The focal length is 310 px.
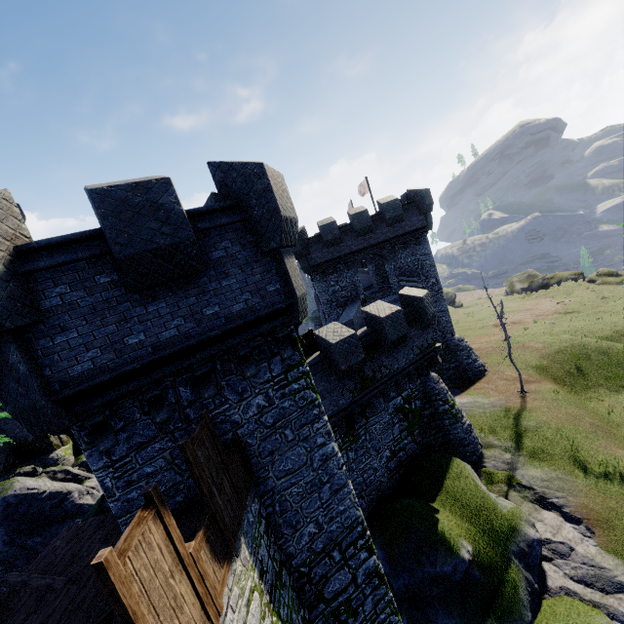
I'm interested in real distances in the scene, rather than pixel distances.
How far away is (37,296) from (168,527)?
4.21 metres

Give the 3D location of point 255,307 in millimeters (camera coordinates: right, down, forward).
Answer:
(-1259, -99, 7008)

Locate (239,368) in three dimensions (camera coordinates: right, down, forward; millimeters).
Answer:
(-1687, 1302, 7246)

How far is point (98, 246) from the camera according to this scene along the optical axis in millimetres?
5594

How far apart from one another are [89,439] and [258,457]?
3.47 meters

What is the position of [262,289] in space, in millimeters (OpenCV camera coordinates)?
(-1121, -522, 7105)

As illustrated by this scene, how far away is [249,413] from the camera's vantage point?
288 inches

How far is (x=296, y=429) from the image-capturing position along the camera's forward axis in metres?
7.90

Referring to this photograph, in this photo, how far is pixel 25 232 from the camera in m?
5.31

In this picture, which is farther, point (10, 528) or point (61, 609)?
point (10, 528)

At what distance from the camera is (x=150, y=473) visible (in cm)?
628

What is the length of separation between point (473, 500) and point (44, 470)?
2637 cm

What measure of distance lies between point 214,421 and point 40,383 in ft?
10.5

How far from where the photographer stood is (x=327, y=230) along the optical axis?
24000 mm

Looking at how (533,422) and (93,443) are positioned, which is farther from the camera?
(533,422)

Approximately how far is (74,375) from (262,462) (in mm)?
4351

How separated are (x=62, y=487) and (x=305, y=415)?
2169cm

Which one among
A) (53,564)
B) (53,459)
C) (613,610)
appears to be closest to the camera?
(53,564)

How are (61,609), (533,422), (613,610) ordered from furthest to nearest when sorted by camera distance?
(533,422) → (613,610) → (61,609)

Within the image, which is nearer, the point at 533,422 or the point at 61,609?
the point at 61,609

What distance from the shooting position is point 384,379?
1545 centimetres

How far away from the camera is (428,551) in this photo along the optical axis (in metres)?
12.6

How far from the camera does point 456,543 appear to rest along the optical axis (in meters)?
12.4
